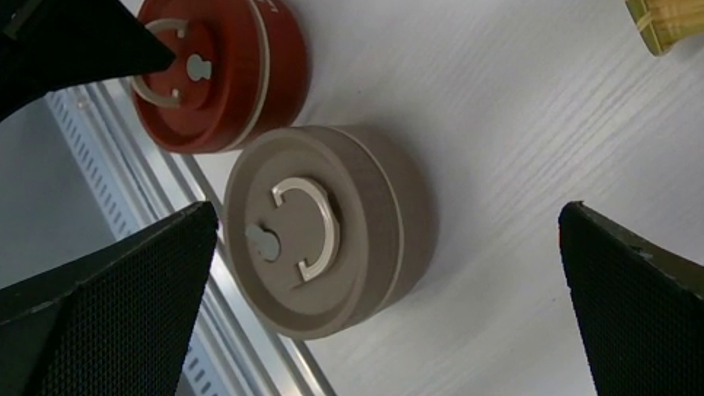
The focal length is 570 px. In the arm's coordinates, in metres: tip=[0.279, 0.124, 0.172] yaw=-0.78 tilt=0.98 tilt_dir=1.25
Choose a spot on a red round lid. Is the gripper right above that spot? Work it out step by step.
Red round lid: pixel (204, 96)
Where the gripper would land: (568, 170)
Error right in the image ≈ -0.200 m
Error up in the image ≈ 0.037 m
Image right, in the arm's axes = (cos(yaw), sin(yaw)) = (cos(-0.78), sin(-0.78)) = (0.711, -0.703)
Image up, in the arm's axes = (-sin(yaw), cos(yaw)) = (0.703, 0.711)
Move = error right · image right + error up · image up = -0.200 · (0.711, -0.703) + 0.037 · (0.703, 0.711) = (-0.116, 0.167) m
Target = tip + move = (0.279, 0.124) + (-0.116, 0.167) = (0.163, 0.291) m
Distance to move = √((-0.116)² + 0.167²) = 0.203 m
Lined up (within 0.02 m)? 0.203 ≥ 0.02, so no
